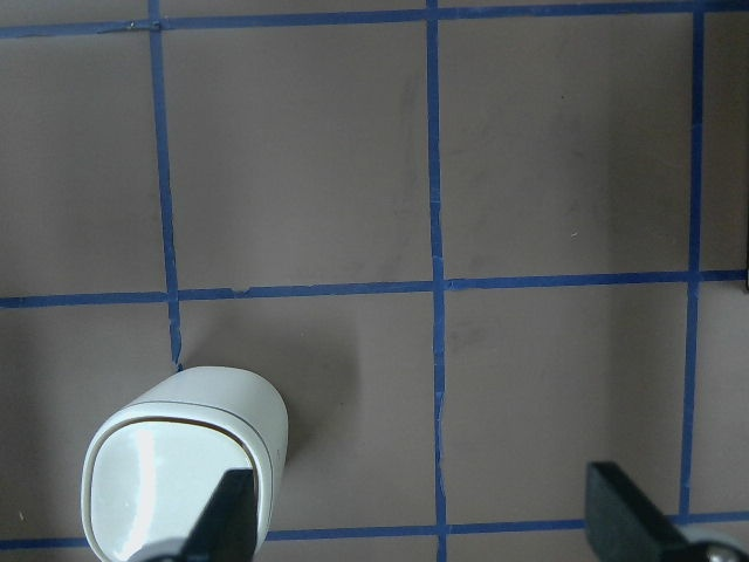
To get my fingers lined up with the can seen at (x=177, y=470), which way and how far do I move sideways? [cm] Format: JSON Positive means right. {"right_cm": -15.5}
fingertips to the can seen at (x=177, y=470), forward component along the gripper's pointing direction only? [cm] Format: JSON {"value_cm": 21.6}
